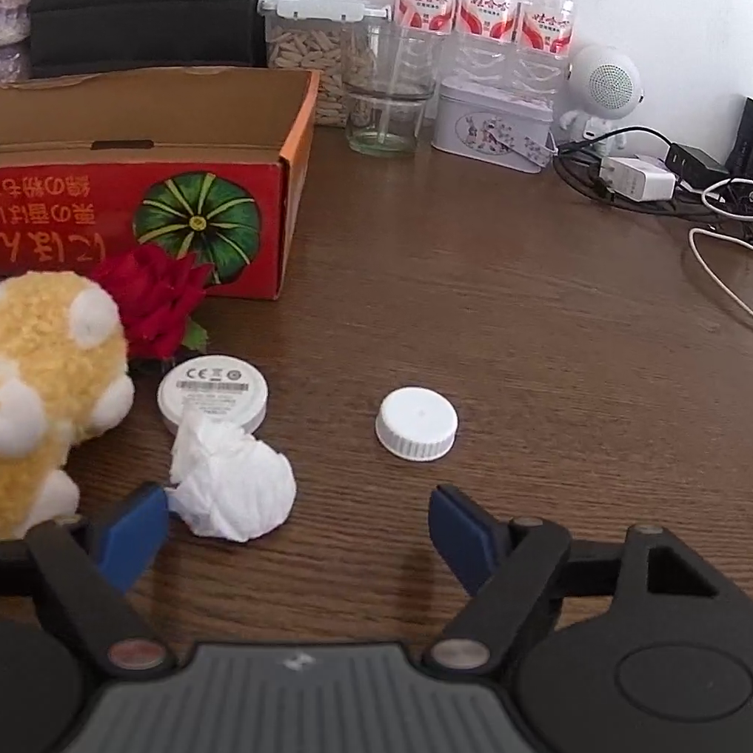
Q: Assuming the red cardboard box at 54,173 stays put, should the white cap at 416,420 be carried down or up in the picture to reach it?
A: up
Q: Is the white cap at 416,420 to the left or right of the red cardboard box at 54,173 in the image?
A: right
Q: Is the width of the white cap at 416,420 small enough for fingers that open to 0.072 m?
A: yes
